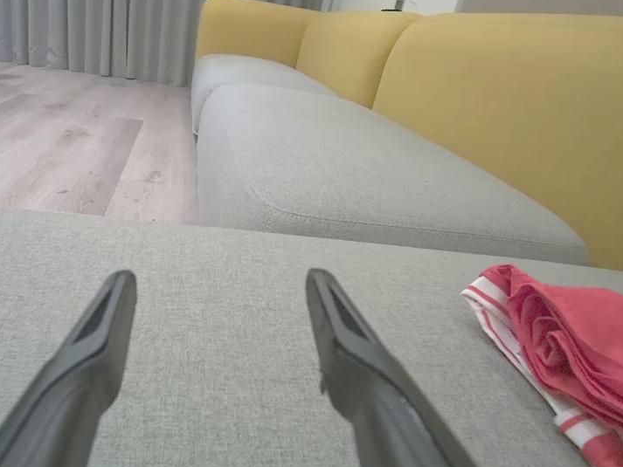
Operator: Which of the spot at (8, 9) and the spot at (572, 349) is at the front, depth-wise?
Robot: the spot at (572, 349)
Operator: What's the distance to the spot at (188, 410) from the camera position?
Robot: 18.7 cm
Operator: Which would the camera see as farther away: the spot at (504, 39) or the spot at (292, 74)?
Robot: the spot at (292, 74)
Operator: Calculate the distance from the spot at (548, 209) to the spot at (8, 9).
Robot: 360.6 cm
Operator: The spot at (8, 50) and the spot at (188, 410): distance?
Robot: 376.5 cm
Operator: The spot at (8, 50) is how far from the camera?
Robot: 285.0 cm
Operator: how far is it the spot at (572, 349) to the spot at (504, 39)
Robot: 102.1 cm
